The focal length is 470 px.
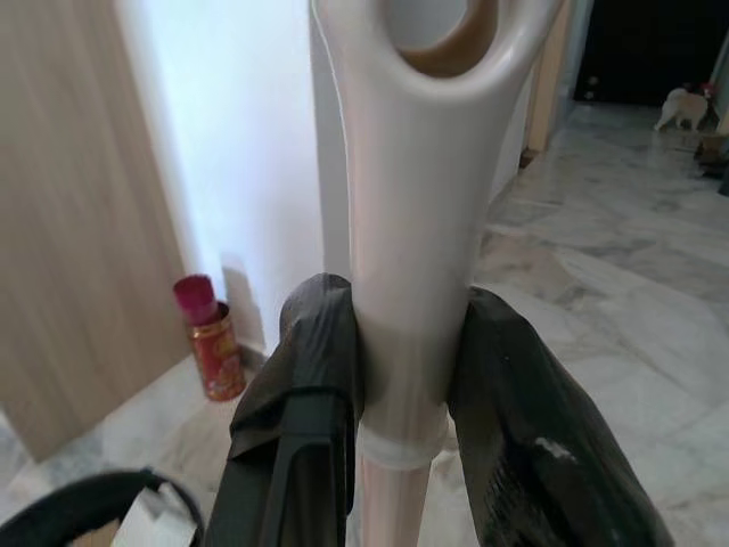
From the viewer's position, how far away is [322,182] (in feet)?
2.702

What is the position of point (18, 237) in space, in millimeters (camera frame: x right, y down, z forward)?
(-621, -64, 819)

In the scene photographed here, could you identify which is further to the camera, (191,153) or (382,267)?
(191,153)

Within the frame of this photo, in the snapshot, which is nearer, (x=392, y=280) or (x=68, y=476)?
(x=392, y=280)

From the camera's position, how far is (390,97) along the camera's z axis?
0.060 m

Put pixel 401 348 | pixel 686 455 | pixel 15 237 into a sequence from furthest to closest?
1. pixel 686 455
2. pixel 15 237
3. pixel 401 348

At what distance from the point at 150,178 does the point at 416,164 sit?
1069 mm

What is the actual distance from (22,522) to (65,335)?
40.4cm

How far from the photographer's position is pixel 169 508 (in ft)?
2.087

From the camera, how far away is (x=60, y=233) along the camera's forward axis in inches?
34.31

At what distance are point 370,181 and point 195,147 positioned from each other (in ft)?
3.140

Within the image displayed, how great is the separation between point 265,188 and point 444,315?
847mm

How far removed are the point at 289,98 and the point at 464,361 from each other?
2.544 ft

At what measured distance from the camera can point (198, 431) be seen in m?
1.028

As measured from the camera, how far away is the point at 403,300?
0.245 feet

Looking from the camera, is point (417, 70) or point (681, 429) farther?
point (681, 429)

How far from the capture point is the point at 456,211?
0.067 meters

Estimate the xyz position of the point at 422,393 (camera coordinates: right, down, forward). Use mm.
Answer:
(10, 23, 88)

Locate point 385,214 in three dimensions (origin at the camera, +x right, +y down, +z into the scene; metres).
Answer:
(0.002, -0.009, 0.068)

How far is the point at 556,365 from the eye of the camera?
0.070 metres

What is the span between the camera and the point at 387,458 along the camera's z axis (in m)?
0.106

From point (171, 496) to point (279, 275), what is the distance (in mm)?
465

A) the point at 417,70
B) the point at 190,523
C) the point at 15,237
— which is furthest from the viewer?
the point at 15,237
